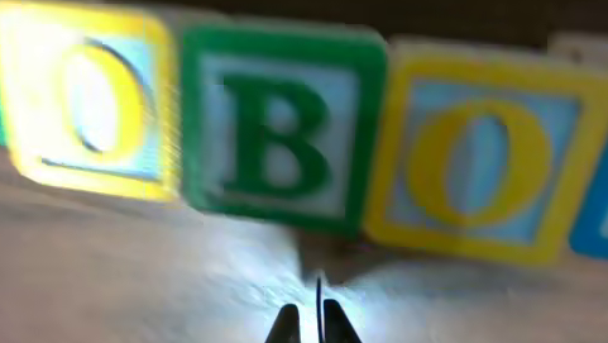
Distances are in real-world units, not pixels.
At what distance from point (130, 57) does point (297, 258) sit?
64mm

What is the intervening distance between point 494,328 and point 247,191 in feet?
0.257

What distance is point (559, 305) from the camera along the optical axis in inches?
3.85

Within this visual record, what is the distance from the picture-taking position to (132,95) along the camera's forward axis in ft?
0.205

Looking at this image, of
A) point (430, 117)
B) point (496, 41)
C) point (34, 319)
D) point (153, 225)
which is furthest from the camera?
point (34, 319)

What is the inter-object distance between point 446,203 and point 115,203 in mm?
86

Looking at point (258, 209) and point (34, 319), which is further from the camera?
point (34, 319)

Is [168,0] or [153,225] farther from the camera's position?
[153,225]

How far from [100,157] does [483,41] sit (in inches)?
2.89

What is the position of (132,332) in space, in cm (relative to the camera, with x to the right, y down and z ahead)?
(-5.3, 5.0, 12.4)

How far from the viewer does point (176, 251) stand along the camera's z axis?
11.0cm

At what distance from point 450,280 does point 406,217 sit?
4.7 cm

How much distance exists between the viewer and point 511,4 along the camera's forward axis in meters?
0.078

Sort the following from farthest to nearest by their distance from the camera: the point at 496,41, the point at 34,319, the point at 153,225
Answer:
1. the point at 34,319
2. the point at 153,225
3. the point at 496,41

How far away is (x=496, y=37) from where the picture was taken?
0.080 metres

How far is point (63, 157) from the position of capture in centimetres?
6.8

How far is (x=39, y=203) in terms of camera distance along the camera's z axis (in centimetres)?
11.2

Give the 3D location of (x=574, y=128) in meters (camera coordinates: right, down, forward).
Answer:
(0.036, -0.006, 0.055)

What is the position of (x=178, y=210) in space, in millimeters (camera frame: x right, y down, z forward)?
(-32, 10, 106)

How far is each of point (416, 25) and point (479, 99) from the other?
0.033 m

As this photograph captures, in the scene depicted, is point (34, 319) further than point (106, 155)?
Yes

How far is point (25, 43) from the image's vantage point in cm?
6.2

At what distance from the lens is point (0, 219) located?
0.381 feet
